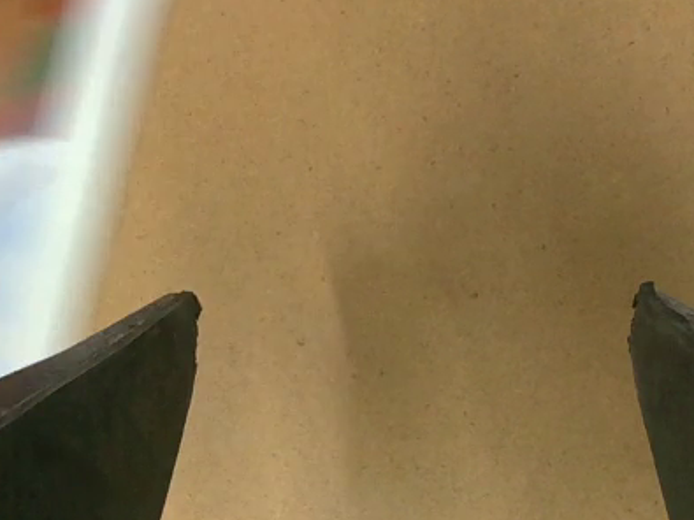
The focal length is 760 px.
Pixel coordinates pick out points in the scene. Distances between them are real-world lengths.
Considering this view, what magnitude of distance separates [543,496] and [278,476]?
0.220 ft

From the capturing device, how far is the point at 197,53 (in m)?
0.216

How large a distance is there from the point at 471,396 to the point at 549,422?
20 millimetres

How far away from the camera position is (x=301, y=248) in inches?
7.97

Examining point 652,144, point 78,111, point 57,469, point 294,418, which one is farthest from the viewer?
point 78,111

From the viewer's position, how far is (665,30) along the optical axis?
17.8 centimetres

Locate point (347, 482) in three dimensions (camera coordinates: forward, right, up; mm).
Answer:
(194, 1, -56)

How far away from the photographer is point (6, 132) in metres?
0.226

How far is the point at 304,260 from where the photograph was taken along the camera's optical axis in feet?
0.663

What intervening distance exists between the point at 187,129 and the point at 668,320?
143mm

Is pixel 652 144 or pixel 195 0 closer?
pixel 652 144

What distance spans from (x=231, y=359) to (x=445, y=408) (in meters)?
0.059

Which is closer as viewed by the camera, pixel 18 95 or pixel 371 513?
pixel 371 513

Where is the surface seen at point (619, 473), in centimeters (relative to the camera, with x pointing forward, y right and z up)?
(17.4, 6.4, -5.0)

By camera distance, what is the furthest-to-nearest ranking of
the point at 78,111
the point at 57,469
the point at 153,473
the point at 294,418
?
the point at 78,111 > the point at 294,418 > the point at 153,473 > the point at 57,469

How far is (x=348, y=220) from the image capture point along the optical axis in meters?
0.199

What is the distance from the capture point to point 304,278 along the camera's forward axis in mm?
202

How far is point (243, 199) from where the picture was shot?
0.209 metres

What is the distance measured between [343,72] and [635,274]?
0.092m

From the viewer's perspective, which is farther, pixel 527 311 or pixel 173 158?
pixel 173 158

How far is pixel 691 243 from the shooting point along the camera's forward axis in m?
0.173

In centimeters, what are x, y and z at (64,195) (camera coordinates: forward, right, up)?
(22.2, -7.9, 1.8)

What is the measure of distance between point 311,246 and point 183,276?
1.47 inches
